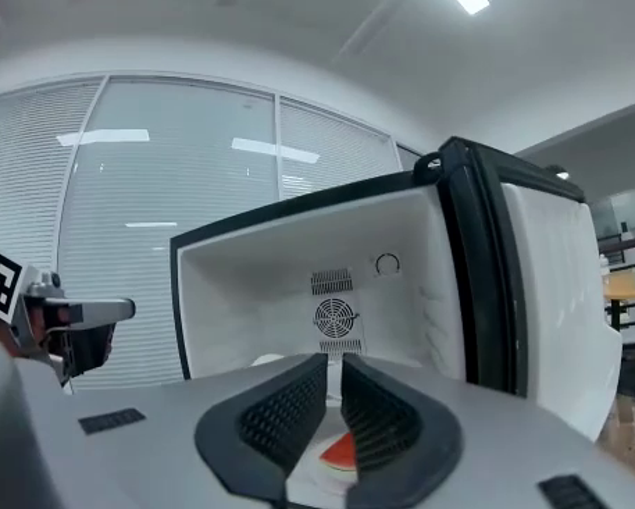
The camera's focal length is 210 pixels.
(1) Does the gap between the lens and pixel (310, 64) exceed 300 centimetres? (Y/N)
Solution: N
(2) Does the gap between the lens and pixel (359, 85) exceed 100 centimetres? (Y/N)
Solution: Y
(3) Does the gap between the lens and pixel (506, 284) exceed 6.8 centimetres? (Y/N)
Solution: Y
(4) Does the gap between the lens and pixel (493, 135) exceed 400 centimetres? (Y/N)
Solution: N
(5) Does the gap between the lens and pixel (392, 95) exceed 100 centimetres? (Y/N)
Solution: Y
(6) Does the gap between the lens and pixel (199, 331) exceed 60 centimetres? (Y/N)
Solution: N
